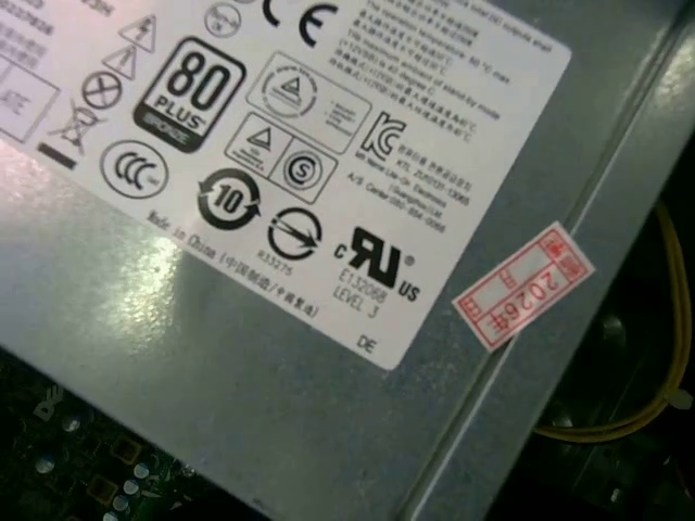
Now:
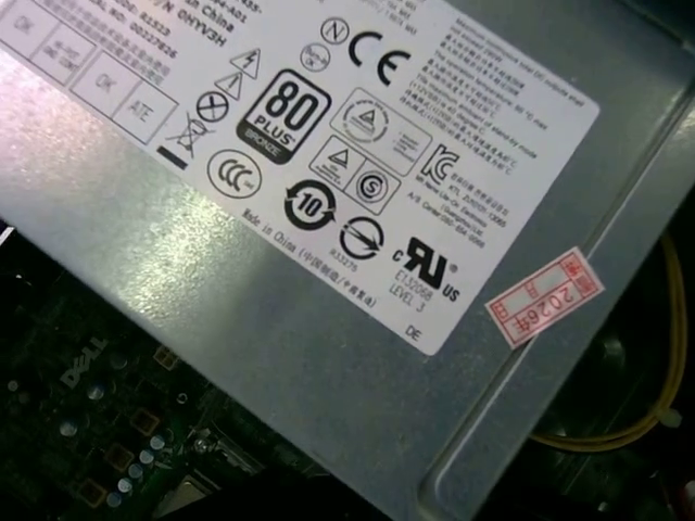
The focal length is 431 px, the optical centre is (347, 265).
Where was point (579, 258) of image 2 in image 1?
[561, 235]
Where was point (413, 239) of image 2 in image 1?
[357, 229]
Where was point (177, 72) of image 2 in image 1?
[55, 51]
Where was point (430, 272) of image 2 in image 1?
[382, 268]
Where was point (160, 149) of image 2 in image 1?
[41, 146]
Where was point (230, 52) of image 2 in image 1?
[119, 22]
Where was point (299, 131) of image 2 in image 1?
[209, 111]
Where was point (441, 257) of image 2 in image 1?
[393, 249]
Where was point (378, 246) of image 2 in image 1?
[316, 242]
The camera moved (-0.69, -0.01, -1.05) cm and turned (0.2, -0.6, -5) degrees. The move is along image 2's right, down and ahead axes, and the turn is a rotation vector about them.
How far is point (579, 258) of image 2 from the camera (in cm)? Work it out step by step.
Match in image 1: (561, 235)
Lens distortion: small
With the camera's turn undone = (561, 235) rotated by (-0.2, 0.6, 5) degrees = (568, 255)
Shift in x = 568 - 579 = -11 px
Pixels from centre = 568 - 347 = 221 px
Depth = (focal length * move right - pixels from centre * move ahead) / shift = (431 * (-0.69) - 221 * (-1.05)) / (-11) = (-297.39 - (-232.05)) / (-11) = -65.34 / (-11) = 5.9 cm
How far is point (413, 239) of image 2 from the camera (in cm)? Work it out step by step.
Match in image 1: (357, 229)
Lens distortion: small
With the camera's turn undone = (357, 229) rotated by (-0.2, 0.6, 5) degrees = (365, 232)
Shift in x = 365 - 413 = -48 px
Pixels from centre = 365 - 347 = 18 px
Depth = (focal length * move right - pixels from centre * move ahead) / shift = (431 * (-0.69) - 18 * (-1.05)) / (-48) = (-297.39 - (-18.9)) / (-48) = -278.49 / (-48) = 5.8 cm
